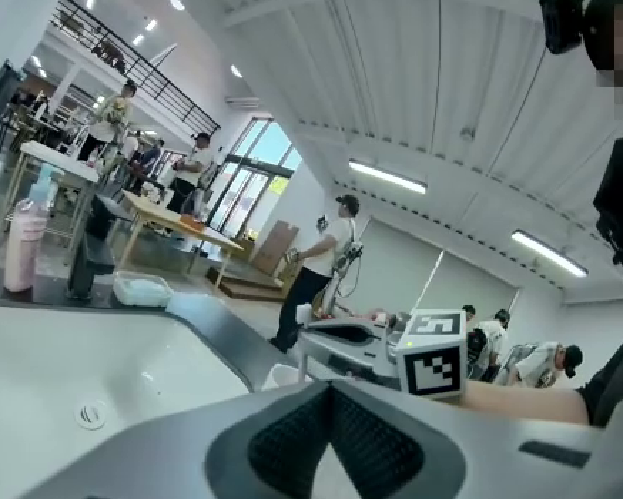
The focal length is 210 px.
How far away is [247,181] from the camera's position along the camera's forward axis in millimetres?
5879

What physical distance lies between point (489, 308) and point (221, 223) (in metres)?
6.607

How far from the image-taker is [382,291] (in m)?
3.923

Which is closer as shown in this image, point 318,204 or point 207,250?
point 207,250

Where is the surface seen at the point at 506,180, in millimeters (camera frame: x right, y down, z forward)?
(2056, -811, 1774)

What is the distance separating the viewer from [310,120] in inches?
116.79

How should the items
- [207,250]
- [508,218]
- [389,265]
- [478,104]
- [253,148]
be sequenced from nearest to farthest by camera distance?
1. [478,104]
2. [508,218]
3. [207,250]
4. [389,265]
5. [253,148]

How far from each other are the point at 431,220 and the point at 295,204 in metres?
2.914

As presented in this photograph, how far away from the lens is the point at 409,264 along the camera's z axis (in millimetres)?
3843

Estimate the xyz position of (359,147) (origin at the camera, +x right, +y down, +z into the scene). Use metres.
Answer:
(0.617, -1.353, 2.698)

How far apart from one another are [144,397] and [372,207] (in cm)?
448.1

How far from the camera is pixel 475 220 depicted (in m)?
2.810

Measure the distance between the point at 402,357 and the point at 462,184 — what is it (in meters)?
2.667

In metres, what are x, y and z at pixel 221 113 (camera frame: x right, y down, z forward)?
(-3.011, -4.597, 6.510)

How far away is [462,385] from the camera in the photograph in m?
0.146

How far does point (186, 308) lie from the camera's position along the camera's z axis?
49.2 centimetres

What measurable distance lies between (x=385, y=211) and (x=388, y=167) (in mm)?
1288

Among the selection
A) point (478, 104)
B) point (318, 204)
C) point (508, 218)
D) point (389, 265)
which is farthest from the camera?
point (318, 204)

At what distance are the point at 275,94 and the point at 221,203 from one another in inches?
161.37

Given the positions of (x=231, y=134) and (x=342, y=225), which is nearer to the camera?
(x=342, y=225)

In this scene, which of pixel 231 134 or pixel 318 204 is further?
pixel 231 134

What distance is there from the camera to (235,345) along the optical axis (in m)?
0.450

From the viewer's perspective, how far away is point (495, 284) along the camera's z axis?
310.0 cm
